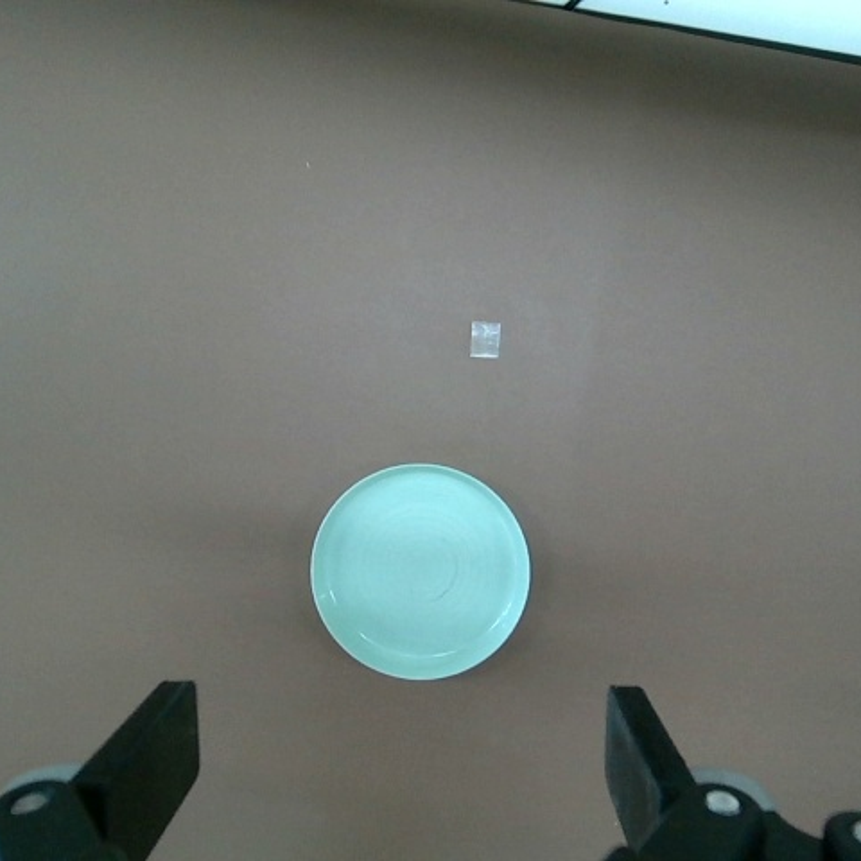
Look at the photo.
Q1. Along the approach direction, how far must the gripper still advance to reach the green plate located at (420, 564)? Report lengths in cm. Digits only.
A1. 43.1

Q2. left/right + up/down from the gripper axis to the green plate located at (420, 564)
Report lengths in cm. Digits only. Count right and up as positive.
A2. [-1.5, -8.4]

